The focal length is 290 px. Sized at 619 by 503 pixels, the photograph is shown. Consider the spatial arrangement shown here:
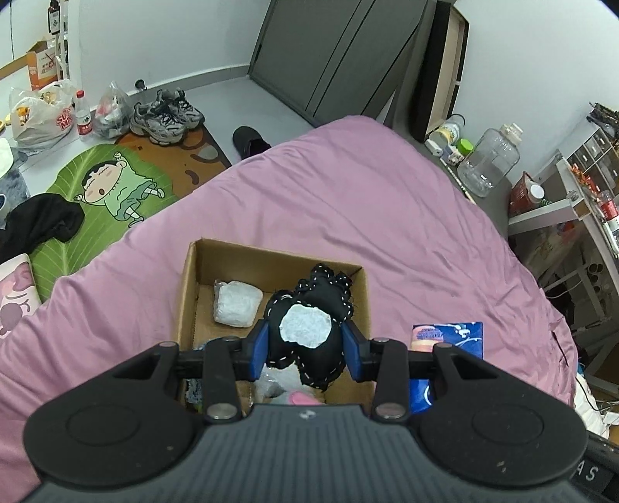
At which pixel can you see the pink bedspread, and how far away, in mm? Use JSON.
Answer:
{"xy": [367, 201], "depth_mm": 437}

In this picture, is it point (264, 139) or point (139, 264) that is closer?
point (139, 264)

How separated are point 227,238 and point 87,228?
0.670m

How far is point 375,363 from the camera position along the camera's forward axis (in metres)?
0.101

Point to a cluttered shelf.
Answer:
(580, 201)

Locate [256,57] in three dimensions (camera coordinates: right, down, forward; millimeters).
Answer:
(-269, -1066, 1249)

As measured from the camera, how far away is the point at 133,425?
4.7cm

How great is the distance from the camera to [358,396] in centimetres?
22.1

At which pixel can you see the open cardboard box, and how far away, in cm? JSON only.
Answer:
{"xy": [270, 255], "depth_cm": 24.2}

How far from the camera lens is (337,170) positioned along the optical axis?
0.446 m

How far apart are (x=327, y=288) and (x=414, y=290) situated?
26.2 centimetres

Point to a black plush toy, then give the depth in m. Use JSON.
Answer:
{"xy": [309, 329], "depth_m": 0.147}

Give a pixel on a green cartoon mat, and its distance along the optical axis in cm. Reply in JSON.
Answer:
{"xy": [112, 189], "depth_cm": 76.3}

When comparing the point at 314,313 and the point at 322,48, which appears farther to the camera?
the point at 322,48

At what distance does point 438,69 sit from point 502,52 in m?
0.407

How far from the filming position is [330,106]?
118.8 cm

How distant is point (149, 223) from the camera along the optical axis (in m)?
0.308

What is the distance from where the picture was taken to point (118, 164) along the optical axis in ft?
2.662

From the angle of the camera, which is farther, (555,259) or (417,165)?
(555,259)

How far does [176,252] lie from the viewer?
0.296 m

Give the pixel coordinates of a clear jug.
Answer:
[487, 162]

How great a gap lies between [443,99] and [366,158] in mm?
536

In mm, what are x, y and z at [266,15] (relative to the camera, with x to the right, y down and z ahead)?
(-204, -1205, 1048)
